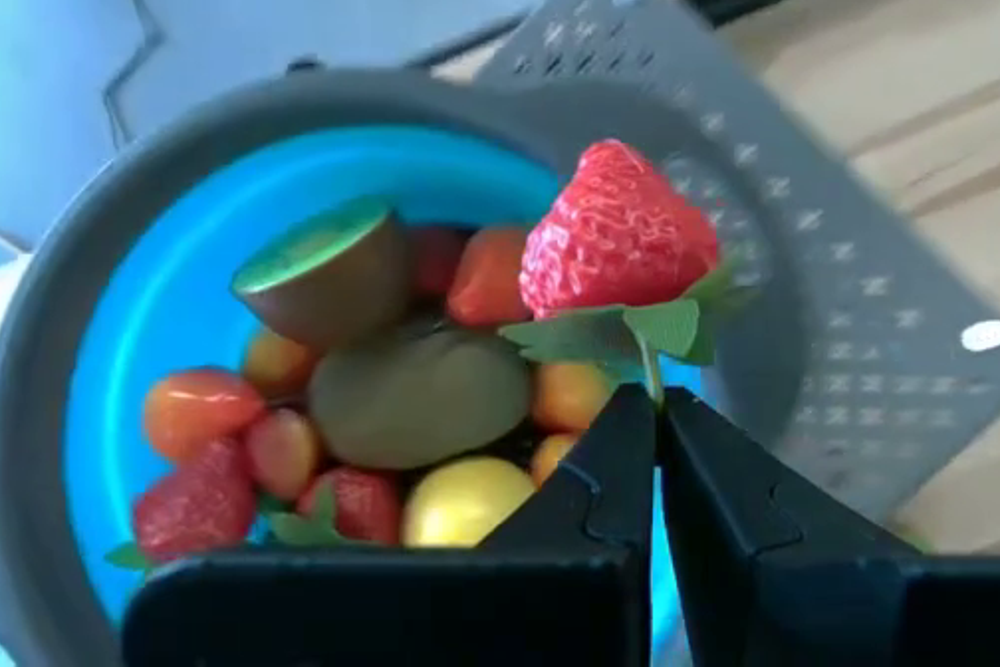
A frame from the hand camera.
Taking the top-left corner as the origin, which would have the minimum y pixel coordinate, the small orange fruit located at (x=574, y=386) or the red strawberry located at (x=622, y=243)? Answer: The red strawberry.
If someone viewed this photo upside down, would the red strawberry located at (x=622, y=243) look higher than the small orange fruit located at (x=574, y=386) to them? Answer: No.
